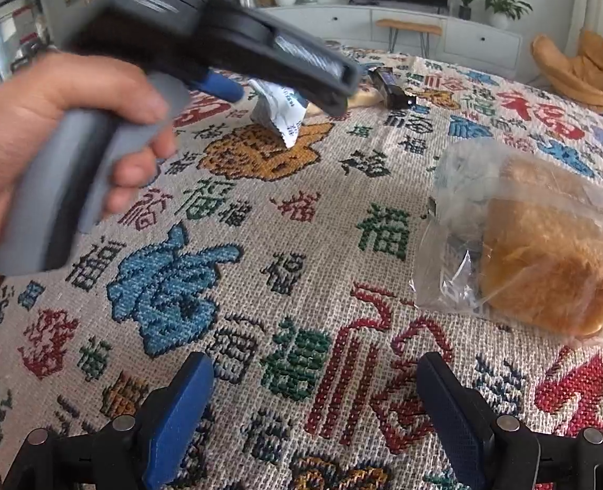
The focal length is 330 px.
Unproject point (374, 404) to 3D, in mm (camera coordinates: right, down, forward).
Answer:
(27, 58, 106)

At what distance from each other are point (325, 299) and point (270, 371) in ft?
0.130

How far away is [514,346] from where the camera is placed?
0.114m

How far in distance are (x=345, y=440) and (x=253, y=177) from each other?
16.6cm

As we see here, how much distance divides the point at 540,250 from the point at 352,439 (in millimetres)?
95

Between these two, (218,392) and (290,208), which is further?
(290,208)

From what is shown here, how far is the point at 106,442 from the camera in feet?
0.188

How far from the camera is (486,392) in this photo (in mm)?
102

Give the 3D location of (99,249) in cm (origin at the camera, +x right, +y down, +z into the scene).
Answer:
(-12.8, 0.1, 17.8)

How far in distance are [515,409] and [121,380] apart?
16.5cm

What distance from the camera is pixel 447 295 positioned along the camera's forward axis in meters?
0.121

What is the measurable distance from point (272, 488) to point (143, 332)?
0.090m

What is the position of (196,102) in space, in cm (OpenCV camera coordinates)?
(-11.7, -16.0, 32.6)

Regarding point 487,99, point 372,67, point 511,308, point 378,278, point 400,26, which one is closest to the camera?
point 511,308

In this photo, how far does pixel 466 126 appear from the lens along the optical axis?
0.822ft

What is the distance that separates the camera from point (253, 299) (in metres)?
0.143

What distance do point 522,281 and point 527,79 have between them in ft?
9.081

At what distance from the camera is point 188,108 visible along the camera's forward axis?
317mm

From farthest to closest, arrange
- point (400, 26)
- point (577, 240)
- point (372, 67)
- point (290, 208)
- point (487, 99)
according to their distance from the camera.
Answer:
point (400, 26) > point (372, 67) > point (487, 99) > point (290, 208) > point (577, 240)

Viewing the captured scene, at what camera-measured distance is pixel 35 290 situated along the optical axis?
15.9 cm

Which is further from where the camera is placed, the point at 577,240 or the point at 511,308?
the point at 511,308

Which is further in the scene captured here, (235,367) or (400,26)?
(400,26)

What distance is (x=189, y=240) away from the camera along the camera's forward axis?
0.572 feet
